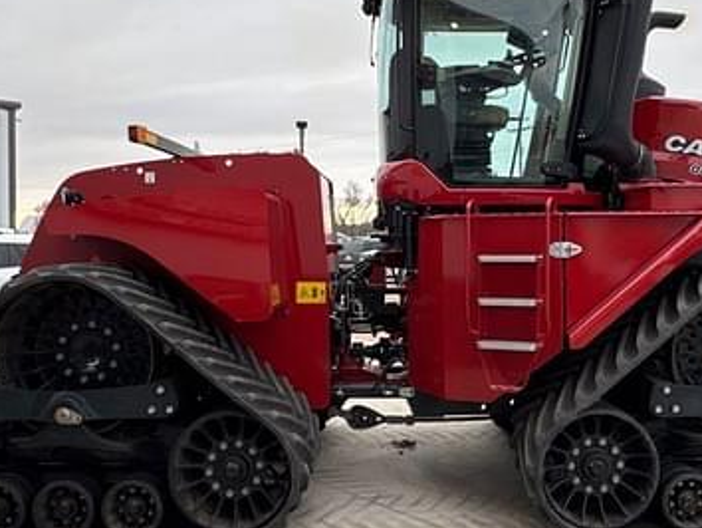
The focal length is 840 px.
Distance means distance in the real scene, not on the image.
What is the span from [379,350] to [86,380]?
63.4 inches

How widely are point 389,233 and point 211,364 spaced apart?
1384 millimetres

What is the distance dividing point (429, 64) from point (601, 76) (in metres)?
0.88

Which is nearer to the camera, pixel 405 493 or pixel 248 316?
pixel 248 316

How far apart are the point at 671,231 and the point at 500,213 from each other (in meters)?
0.81

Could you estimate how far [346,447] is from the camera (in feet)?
18.3

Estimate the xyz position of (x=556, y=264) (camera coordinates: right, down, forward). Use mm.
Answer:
(945, 4, 3808)

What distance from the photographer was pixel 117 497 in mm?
3859

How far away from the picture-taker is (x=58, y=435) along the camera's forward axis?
3945 millimetres

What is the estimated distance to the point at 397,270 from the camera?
480 centimetres

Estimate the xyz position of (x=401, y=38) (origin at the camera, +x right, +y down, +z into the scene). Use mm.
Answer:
(263, -1164, 4304)

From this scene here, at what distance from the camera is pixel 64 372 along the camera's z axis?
3.99m

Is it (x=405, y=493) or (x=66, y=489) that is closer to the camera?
(x=66, y=489)

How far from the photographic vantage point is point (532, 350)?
3832 mm

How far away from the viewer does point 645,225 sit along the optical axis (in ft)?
12.4

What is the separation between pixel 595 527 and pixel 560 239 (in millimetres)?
1303

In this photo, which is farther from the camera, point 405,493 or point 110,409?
point 405,493

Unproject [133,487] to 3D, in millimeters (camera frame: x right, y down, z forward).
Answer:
(-940, 972, 3854)

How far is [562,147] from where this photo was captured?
13.8 ft

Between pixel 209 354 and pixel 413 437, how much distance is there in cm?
244

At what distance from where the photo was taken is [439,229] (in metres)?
3.99
